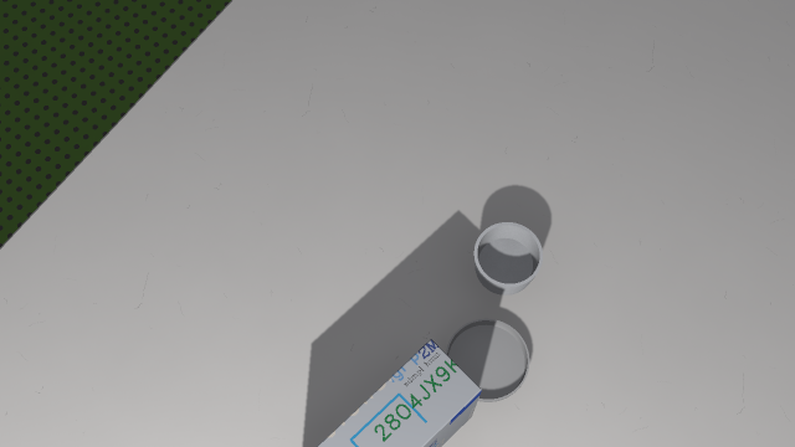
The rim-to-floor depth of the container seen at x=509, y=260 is 1.9 centimeters.
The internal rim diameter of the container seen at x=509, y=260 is 4.0 centimeters.
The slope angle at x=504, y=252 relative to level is 0°.
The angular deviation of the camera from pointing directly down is 21°.
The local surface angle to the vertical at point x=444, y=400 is 90°.
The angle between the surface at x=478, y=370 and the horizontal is 0°.
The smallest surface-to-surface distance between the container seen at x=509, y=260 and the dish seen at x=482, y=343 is 1.9 centimeters.
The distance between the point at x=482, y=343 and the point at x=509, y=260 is 5.8 centimeters.
